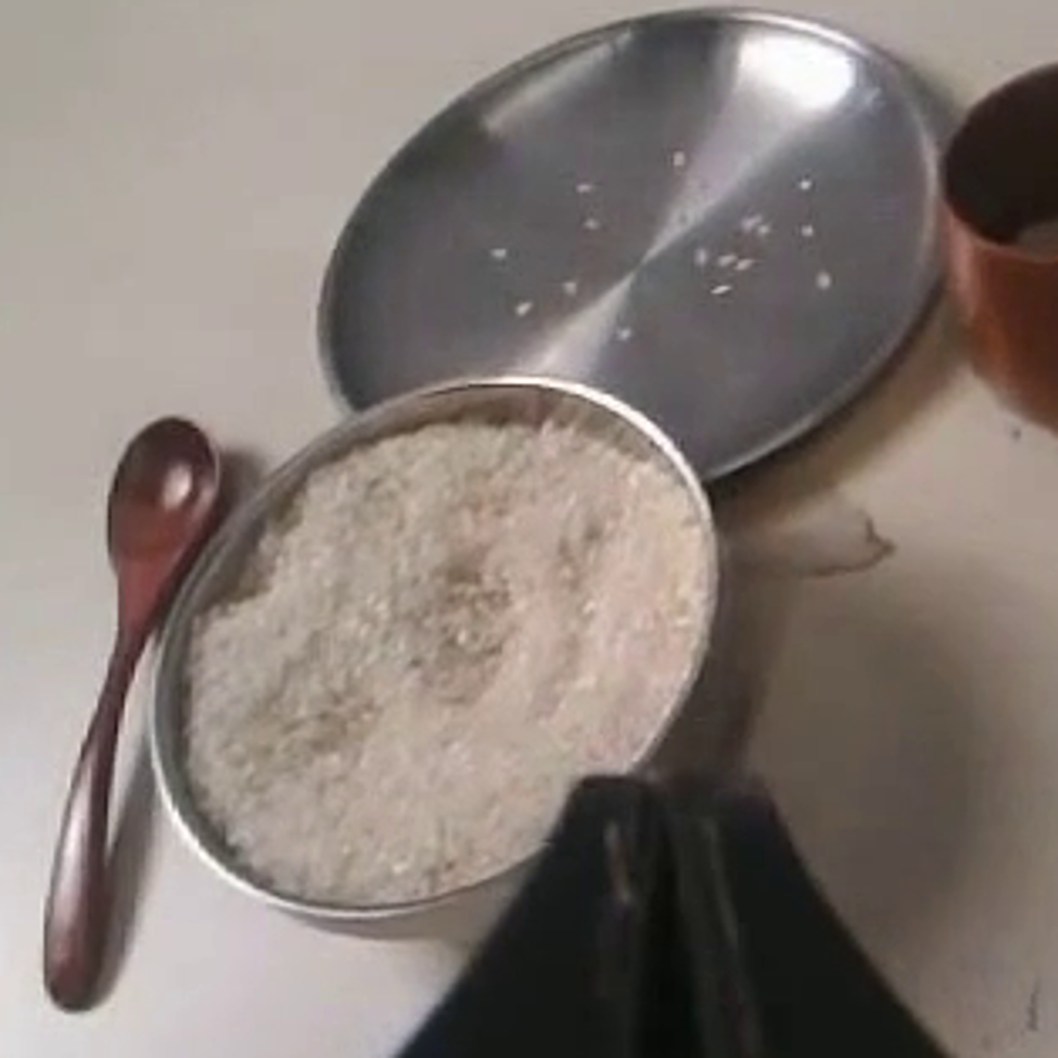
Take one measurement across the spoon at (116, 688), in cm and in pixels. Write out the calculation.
Physical size ≈ 16.7 cm
Endpoints: (44, 979), (183, 420)
Size in pixels = √((183 - 44)² + (979 - 420)²) = 576 px
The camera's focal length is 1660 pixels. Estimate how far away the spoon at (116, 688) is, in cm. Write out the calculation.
Distance = focal length · physical size / size in pixels = 1660 · 16.7 / 576 = 48.1 cm
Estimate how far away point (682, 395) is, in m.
0.472
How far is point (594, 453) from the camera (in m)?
0.400
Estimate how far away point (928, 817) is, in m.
0.375
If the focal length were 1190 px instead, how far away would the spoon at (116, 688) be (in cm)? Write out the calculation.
Distance = focal length · physical size / size in pixels = 1190 · 16.7 / 576 = 34.5 cm
